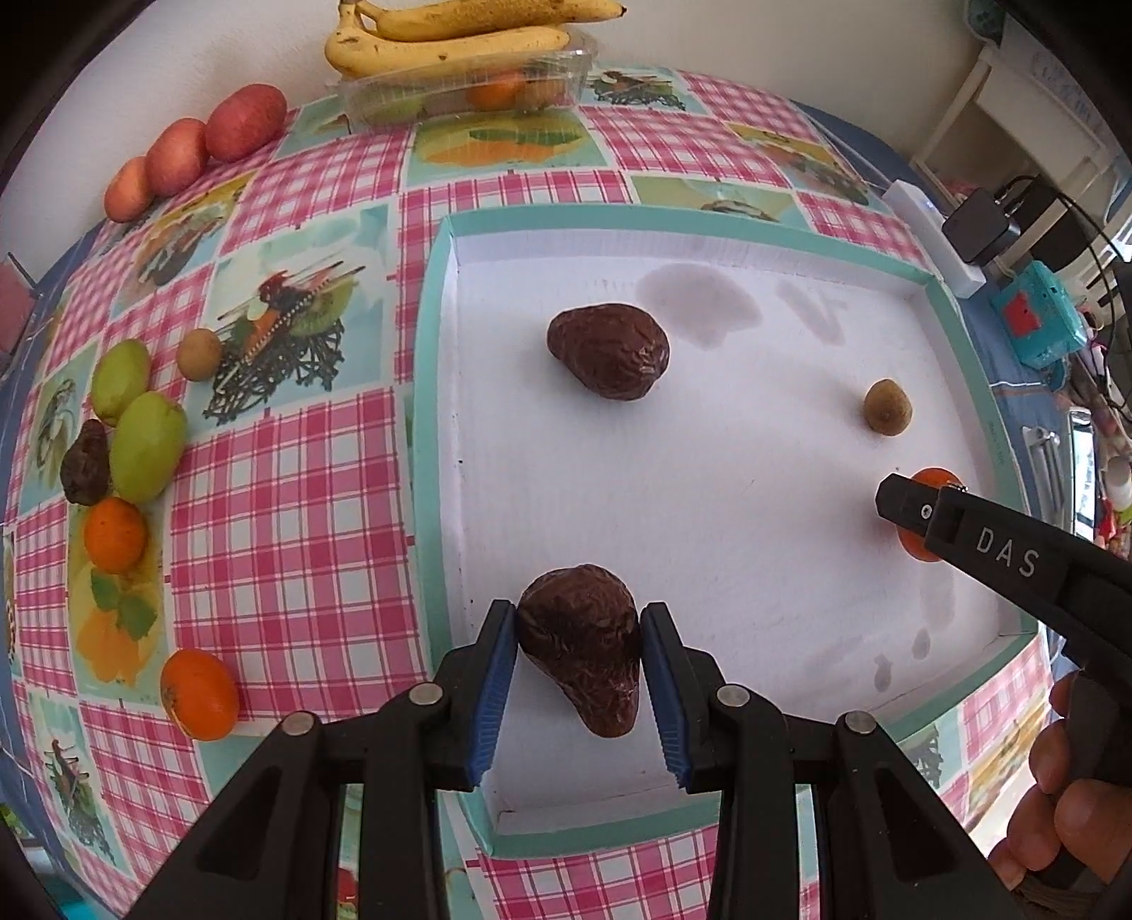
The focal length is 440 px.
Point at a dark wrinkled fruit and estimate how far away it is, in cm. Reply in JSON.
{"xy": [575, 624], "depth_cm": 10.9}
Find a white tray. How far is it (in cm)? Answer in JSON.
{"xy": [725, 493], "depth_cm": 15.6}
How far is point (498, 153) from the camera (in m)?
0.19
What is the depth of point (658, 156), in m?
0.20
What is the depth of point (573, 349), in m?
0.14
